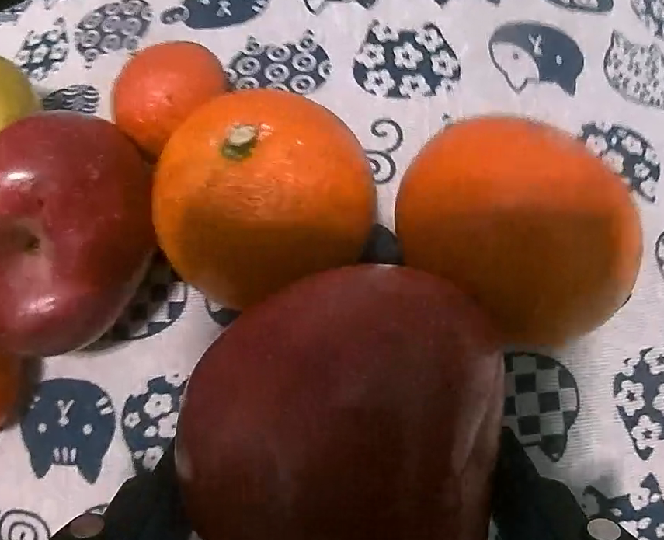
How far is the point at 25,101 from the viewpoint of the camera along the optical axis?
0.472 feet

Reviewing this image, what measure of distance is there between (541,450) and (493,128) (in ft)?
0.30

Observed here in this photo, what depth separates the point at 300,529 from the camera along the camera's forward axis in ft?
0.22

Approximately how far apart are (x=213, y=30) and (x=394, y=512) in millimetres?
196

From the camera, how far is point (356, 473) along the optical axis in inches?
2.61

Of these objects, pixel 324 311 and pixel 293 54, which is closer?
pixel 324 311

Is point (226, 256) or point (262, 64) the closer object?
point (226, 256)

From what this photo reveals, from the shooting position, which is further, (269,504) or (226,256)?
(226,256)

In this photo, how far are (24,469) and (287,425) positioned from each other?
0.428 feet

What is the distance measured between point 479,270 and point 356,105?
0.10m

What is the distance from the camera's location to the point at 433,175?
0.11 m

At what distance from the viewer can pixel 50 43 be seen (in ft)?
0.64

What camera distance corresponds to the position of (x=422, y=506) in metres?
0.07

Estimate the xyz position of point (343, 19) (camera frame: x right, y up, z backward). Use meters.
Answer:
(0.004, 0.104, -0.179)

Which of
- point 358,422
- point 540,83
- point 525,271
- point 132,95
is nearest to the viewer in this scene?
point 358,422

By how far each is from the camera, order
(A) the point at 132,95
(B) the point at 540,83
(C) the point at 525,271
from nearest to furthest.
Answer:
1. (C) the point at 525,271
2. (A) the point at 132,95
3. (B) the point at 540,83

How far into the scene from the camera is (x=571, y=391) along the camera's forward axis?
13.0cm

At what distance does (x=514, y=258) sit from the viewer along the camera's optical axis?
0.317ft

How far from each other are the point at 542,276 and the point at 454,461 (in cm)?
4.6

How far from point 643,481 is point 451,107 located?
0.476 feet

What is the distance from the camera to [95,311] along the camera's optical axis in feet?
0.39

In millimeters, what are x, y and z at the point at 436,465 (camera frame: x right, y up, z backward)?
(16, -30, -69)

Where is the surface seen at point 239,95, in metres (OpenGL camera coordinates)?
(-0.025, 0.047, -0.121)
